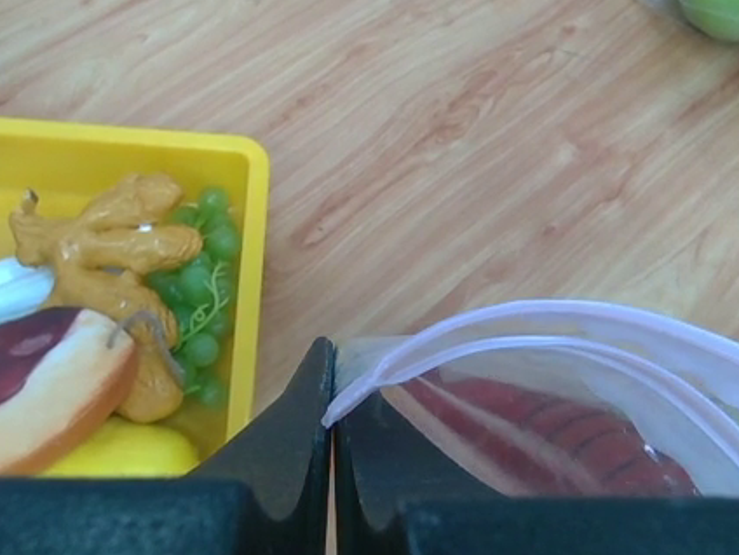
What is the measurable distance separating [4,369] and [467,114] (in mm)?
345

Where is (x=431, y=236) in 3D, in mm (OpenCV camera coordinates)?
(40, -27, 453)

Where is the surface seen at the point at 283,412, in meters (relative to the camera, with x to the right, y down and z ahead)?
(-0.013, 0.020, 0.103)

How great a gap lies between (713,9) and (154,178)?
0.430 metres

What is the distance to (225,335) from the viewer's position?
1.192 feet

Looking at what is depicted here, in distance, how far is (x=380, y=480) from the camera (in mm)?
78

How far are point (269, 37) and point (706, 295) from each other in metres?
0.356

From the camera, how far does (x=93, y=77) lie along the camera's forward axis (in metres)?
0.459

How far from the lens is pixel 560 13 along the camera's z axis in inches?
21.47

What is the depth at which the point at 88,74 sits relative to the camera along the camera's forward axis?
0.459 m

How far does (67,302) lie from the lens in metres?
0.333

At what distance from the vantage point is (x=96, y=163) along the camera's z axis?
390 millimetres

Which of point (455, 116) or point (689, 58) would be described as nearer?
point (455, 116)

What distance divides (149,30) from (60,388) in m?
0.292

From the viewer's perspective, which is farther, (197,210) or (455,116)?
(455,116)

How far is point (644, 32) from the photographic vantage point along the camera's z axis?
21.70 inches

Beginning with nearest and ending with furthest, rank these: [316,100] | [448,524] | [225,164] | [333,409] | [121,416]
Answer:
[448,524]
[333,409]
[121,416]
[225,164]
[316,100]

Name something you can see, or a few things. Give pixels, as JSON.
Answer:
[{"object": "hot dog", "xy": [562, 435]}]
